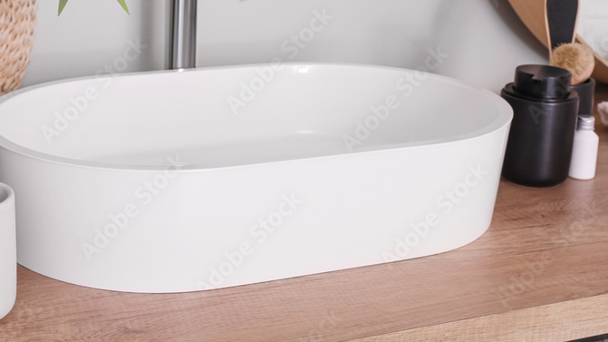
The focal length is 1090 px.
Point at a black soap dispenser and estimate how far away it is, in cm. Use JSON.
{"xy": [540, 125], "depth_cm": 115.0}
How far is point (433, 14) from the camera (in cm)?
148.6
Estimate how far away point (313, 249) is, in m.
0.951
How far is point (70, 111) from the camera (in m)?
1.162
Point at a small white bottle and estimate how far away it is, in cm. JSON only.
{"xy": [584, 150], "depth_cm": 118.7}
